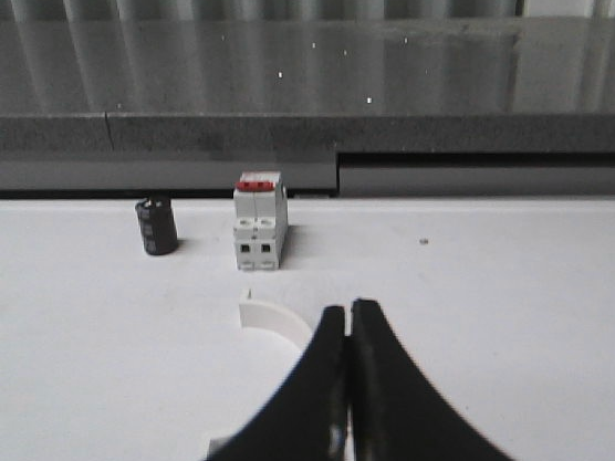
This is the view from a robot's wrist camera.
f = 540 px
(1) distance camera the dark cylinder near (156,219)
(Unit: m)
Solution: 0.479m
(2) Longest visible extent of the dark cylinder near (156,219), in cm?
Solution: 5.2cm
